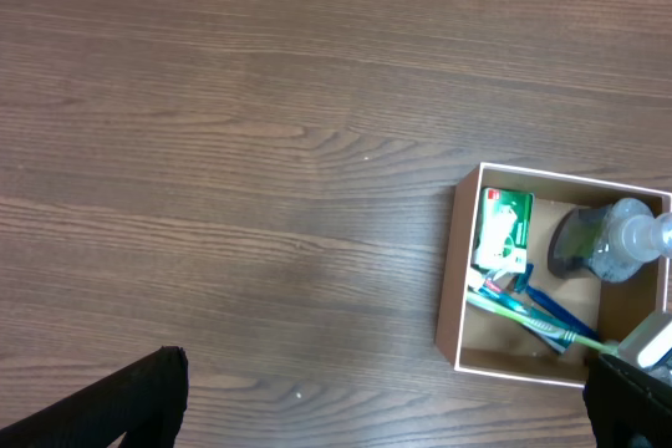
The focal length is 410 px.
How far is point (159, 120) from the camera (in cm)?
45.4
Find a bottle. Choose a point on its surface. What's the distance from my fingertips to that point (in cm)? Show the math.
Where the fingertips would meet: pixel (387, 368), depth ≈ 9.5 cm
Bottle: pixel (611, 238), depth ≈ 35.4 cm
Forward = object depth − fingertip depth = 35.4 − 9.5 = 25.9 cm
Right of the fingertips ≈ 19.5 cm
Down from the fingertips ≈ -2.2 cm
Distance = √(forward² + right² + down²) = √(25.9² + 19.5² + (-2.2)²) = 32.5 cm
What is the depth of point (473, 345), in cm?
45.0
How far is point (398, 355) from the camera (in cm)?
44.3
